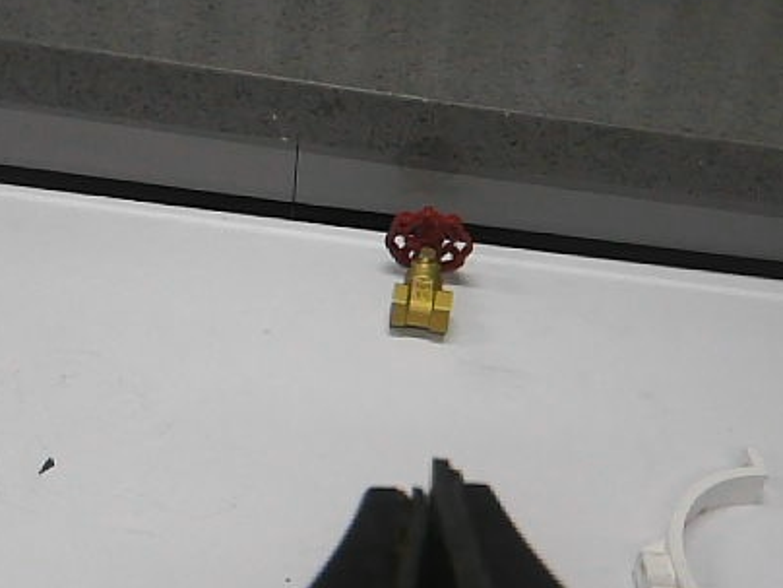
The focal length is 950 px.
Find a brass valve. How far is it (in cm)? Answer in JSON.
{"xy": [419, 299], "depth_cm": 53.1}
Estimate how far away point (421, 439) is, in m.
0.473
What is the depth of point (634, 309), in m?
0.585
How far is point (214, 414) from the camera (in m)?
0.467
